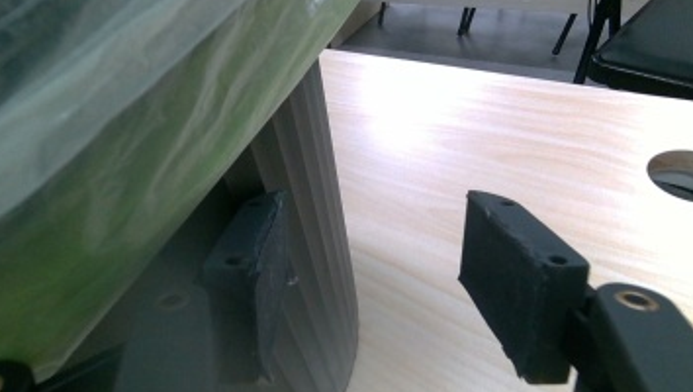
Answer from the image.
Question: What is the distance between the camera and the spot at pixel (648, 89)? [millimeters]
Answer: Depth: 778 mm.

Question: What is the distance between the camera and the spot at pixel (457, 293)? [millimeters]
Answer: I'd estimate 239 mm.

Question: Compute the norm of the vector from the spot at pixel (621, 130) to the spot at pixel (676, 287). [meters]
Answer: Looks like 0.134 m.

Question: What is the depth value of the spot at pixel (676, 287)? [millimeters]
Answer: Roughly 221 mm from the viewpoint.

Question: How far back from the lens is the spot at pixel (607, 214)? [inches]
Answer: That's 10.2 in.

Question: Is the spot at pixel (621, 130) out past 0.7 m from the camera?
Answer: no

